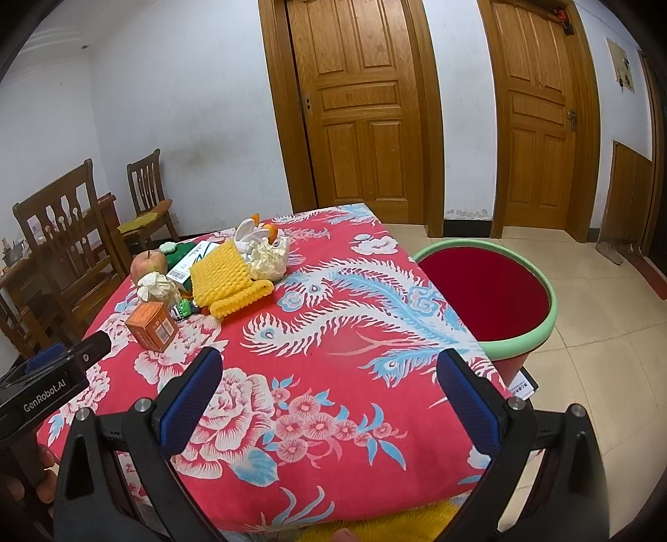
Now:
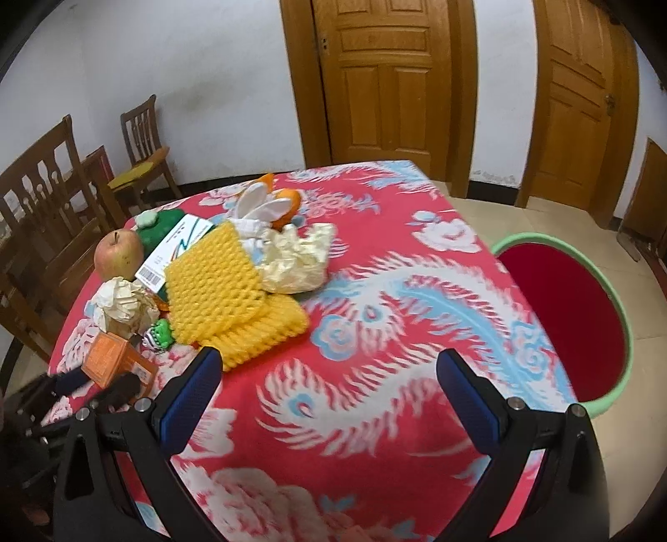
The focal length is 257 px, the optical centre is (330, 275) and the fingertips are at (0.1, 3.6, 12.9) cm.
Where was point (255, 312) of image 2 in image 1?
[244, 283]
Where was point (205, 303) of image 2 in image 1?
[216, 281]
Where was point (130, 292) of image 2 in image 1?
[166, 280]
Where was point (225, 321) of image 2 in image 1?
[226, 289]
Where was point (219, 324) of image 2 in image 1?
[222, 292]
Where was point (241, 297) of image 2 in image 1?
[236, 276]
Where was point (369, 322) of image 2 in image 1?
[312, 292]
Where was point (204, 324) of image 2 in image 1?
[214, 292]
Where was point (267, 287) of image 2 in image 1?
[252, 275]
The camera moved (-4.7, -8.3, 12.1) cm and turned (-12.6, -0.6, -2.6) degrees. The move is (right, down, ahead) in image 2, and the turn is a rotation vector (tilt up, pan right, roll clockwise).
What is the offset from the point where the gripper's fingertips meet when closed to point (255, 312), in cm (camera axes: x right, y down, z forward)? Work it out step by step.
In image 1: (244, 283)
Lens distortion: small
Corrected for the turn = (244, 283) rotated by (12.6, 0.6, 2.6) degrees = (246, 222)
Parallax in y = 222 - 312 = -90 px
Pixels from centre = 222 - 275 = -53 px
Depth = (focal length · move down - pixels from centre · move ahead) / parallax = (257 · (-8.3) - (-53) · 12.1) / (-90) = (-2133.1 - (-641.3)) / (-90) = -1491.8 / (-90) = 16.6 cm
Right of the camera ≈ -5.0 cm
Down from the camera ≈ 2.5 cm
From the fingertips = (right, down, depth) - fingertips = (-5.0, 2.5, 16.6) - (0.1, 3.6, 12.9) = (-5.1, -1.1, 3.7) cm
Would closing now pinch that exact spot? no
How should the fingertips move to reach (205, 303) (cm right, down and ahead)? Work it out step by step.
In image 1: (216, 281)
Lens distortion: small
Corrected for the turn = (216, 281) rotated by (12.6, 0.6, 2.6) degrees = (218, 219)
Parallax in y = 219 - 303 = -84 px
Pixels from centre = 219 - 275 = -56 px
Depth = (focal length · move down - pixels from centre · move ahead) / parallax = (257 · (-8.3) - (-56) · 12.1) / (-84) = (-2133.1 - (-677.6)) / (-84) = -1455.5 / (-84) = 17.3 cm
Right of the camera ≈ -9.2 cm
Down from the camera ≈ 2.0 cm
From the fingertips = (right, down, depth) - fingertips = (-9.2, 2.0, 17.3) - (0.1, 3.6, 12.9) = (-9.3, -1.6, 4.4) cm
Would closing now pinch that exact spot? no
